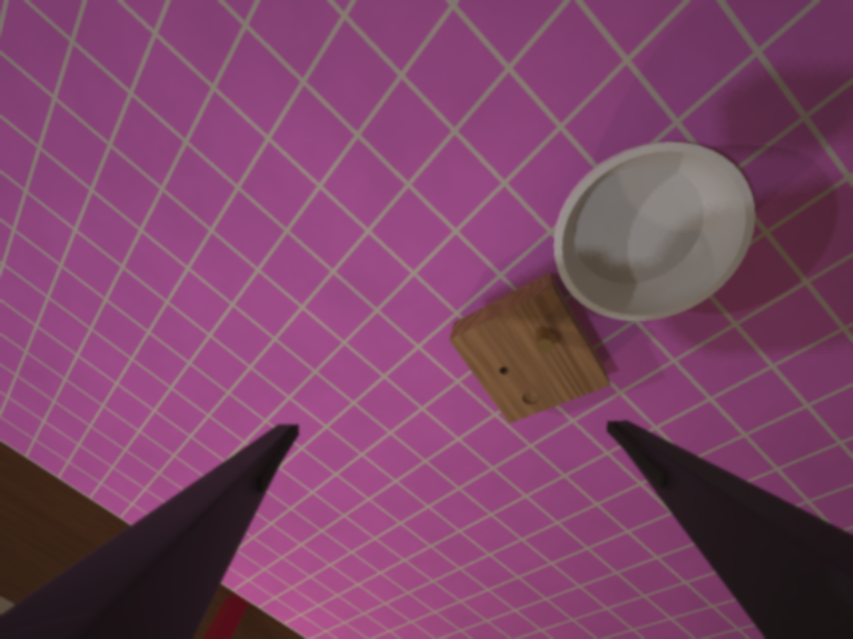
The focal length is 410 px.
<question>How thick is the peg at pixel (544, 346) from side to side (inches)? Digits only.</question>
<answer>0.4</answer>
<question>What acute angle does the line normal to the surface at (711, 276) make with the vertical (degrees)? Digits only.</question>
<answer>81</answer>
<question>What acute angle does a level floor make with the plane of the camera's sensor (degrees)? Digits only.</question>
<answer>29</answer>
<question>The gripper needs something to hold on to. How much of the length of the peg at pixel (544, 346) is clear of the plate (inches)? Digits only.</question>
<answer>0.7</answer>
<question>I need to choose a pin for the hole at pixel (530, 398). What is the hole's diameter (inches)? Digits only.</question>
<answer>0.5</answer>
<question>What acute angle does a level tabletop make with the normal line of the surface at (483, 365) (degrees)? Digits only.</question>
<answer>90</answer>
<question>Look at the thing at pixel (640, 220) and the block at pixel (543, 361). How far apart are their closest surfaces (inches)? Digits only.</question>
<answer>0.3</answer>
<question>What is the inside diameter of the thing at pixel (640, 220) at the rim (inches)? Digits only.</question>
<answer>3.6</answer>
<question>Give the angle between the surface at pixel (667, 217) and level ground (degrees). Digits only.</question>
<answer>0</answer>
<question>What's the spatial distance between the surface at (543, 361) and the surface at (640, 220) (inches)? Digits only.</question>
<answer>4.2</answer>
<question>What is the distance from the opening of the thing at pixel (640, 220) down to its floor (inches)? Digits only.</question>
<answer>1.0</answer>
